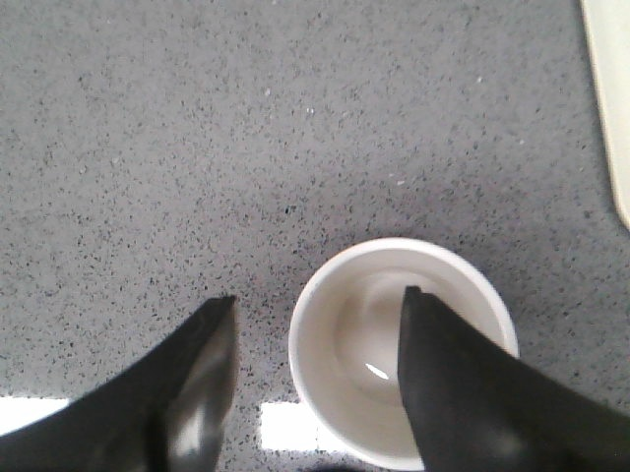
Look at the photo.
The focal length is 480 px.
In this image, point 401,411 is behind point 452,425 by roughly 17.6 centimeters.
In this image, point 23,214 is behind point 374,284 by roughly 5.8 centimeters.
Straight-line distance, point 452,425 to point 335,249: 22.0 centimeters.
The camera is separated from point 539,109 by 30.8 centimeters.
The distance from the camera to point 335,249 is 30.7 centimeters.
